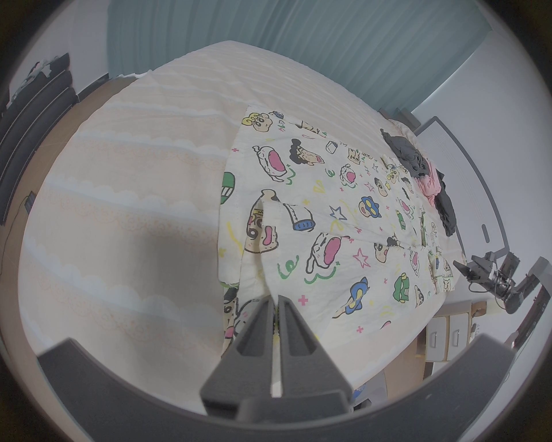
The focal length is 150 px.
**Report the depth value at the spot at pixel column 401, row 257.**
approx. 0.183 meters

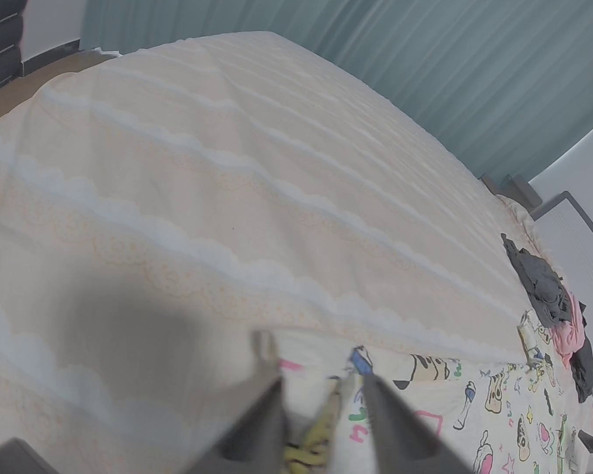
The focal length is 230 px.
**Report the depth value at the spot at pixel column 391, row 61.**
approx. 0.961 meters

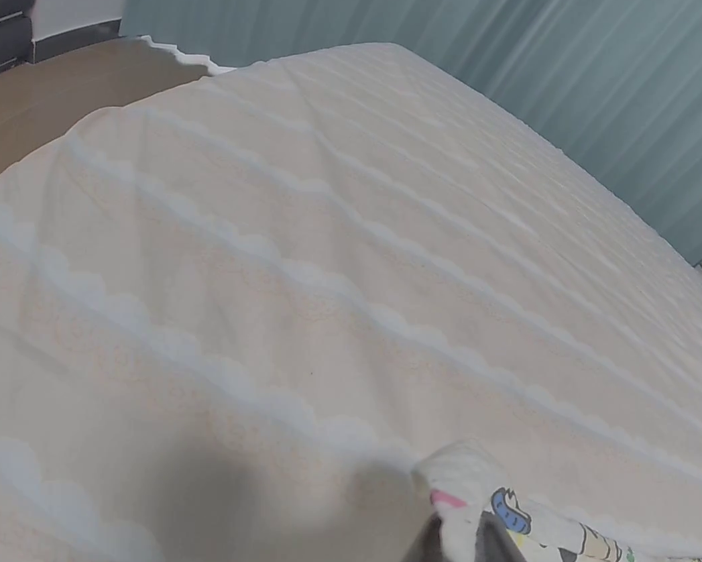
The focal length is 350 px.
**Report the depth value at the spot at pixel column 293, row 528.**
approx. 0.114 meters

